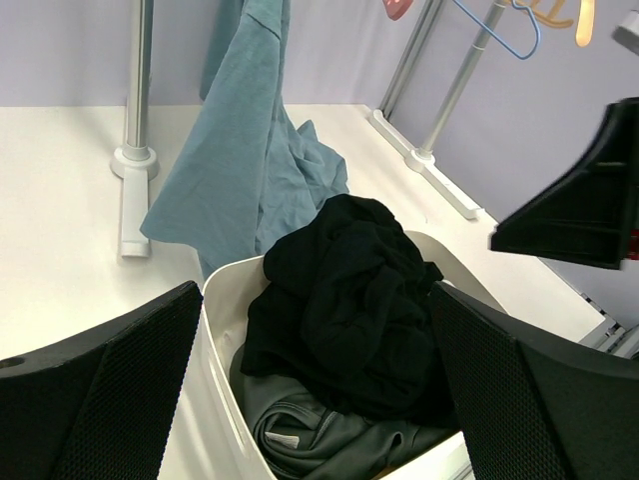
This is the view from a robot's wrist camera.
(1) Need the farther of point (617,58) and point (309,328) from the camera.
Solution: point (617,58)
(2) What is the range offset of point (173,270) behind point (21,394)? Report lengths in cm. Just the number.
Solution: 39.2
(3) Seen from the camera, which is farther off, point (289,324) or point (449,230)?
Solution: point (449,230)
